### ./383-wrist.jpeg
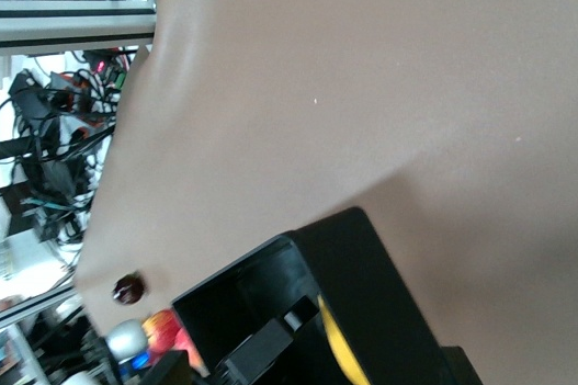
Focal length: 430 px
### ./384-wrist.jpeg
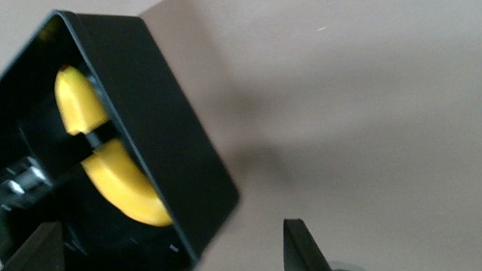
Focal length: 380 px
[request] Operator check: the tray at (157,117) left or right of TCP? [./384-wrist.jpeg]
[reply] Left
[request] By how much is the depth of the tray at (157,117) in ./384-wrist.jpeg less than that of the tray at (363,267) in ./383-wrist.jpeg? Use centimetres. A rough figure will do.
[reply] 8 cm
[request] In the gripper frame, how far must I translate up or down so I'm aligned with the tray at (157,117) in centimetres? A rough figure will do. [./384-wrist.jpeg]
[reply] Up: 2 cm
